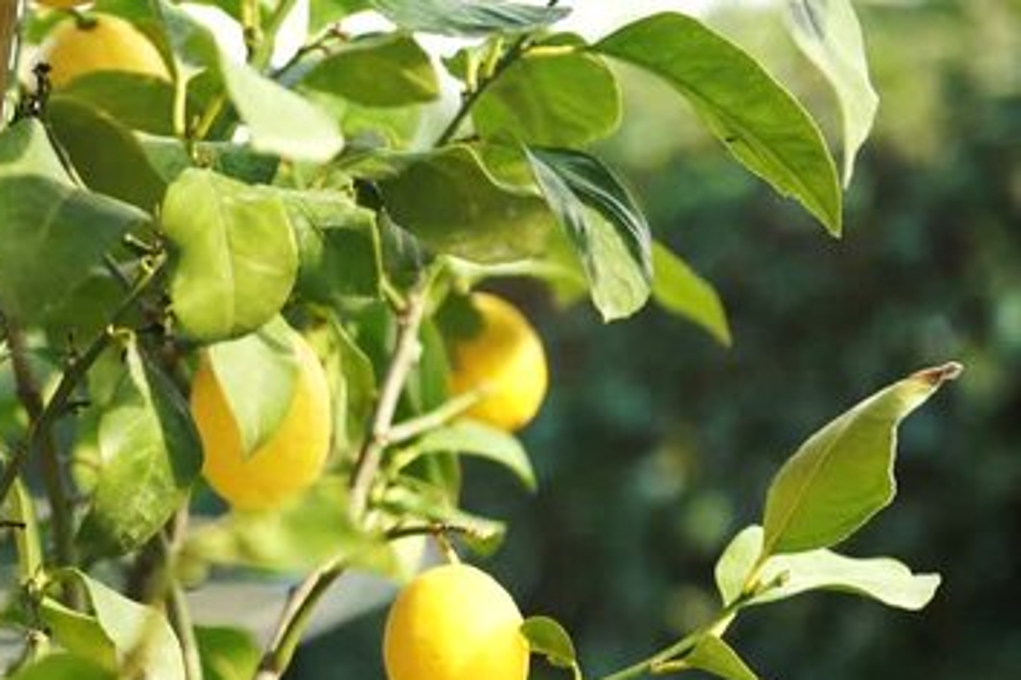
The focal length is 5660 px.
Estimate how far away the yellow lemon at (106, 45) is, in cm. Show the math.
Edges: (43, 61), (163, 57)
Physical size: about 4.5 cm
Size in pixels = sqrt((163 - 43)^2 + (61 - 57)^2) = 120 px
Depth = focal length * physical size / size in pixels = 5660 * 4.5 / 120 = 212.2 cm
